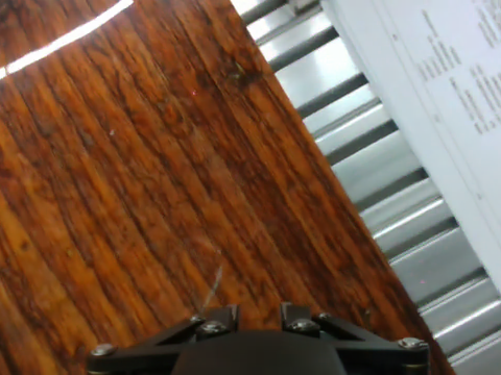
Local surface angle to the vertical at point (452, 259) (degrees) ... 88°
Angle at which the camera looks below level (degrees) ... 85°
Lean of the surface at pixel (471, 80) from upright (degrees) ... 88°
